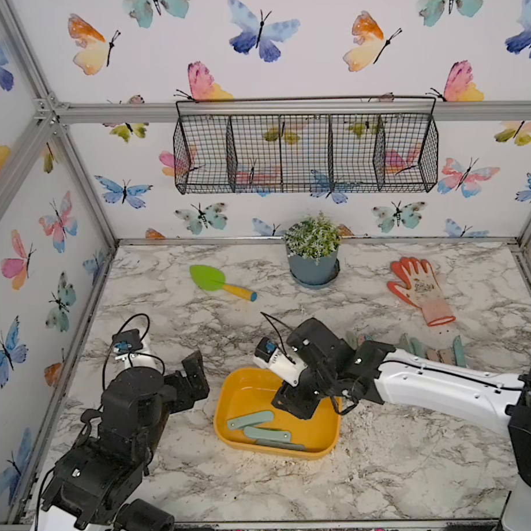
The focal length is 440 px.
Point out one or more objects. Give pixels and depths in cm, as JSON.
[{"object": "potted green plant", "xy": [314, 242], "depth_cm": 101.4}, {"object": "green toy garden trowel", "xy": [206, 276], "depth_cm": 115.8}, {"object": "red and pink glove", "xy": [425, 292], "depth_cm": 110.3}]
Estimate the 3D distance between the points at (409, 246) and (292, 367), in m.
0.63
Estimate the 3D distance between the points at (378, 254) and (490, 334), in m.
0.35
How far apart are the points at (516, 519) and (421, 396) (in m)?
0.25
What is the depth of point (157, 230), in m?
1.25
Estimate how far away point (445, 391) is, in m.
0.54
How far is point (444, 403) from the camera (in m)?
0.54
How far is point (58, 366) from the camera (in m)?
1.03
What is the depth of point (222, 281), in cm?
114.4
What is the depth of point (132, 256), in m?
1.21
